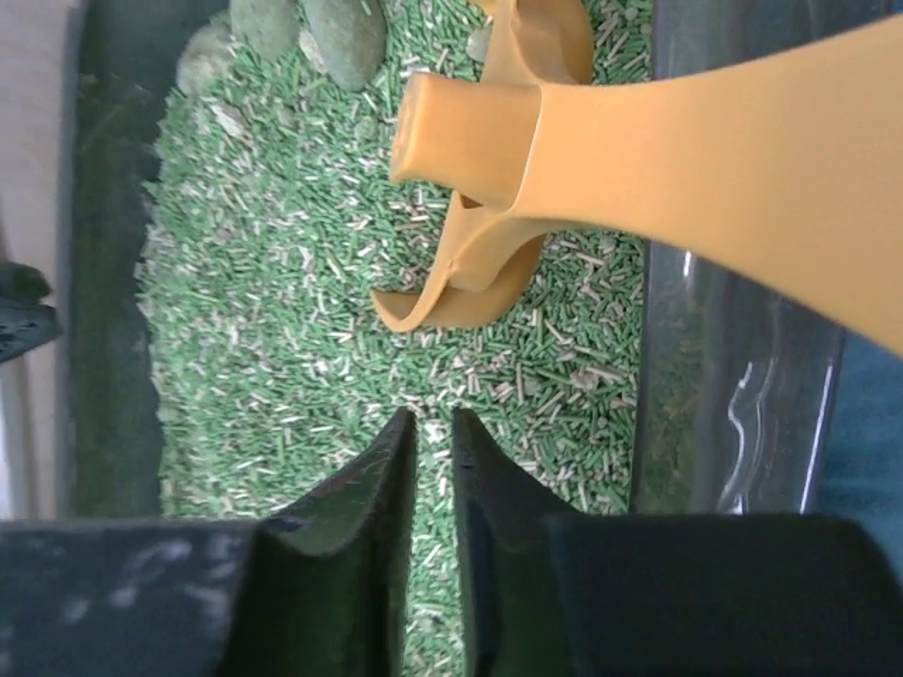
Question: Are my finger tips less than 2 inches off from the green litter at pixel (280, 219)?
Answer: no

